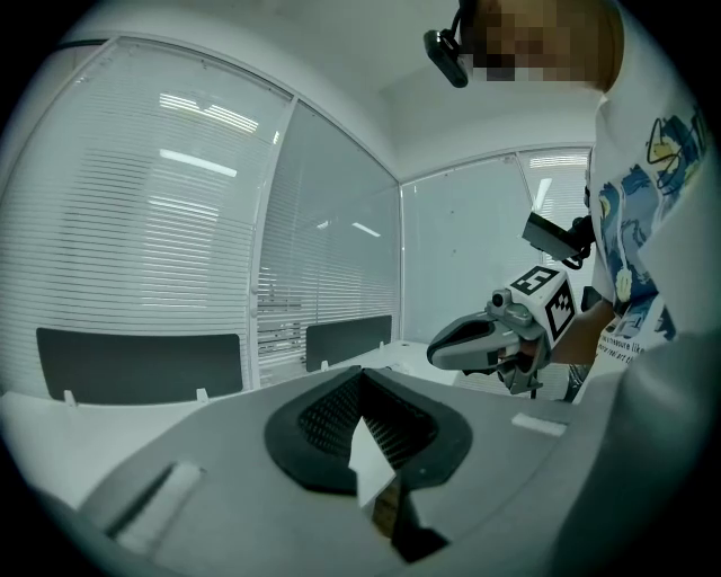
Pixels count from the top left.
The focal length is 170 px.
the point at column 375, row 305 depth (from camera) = 123 cm
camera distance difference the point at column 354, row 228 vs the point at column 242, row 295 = 51 cm
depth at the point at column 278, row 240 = 71 cm
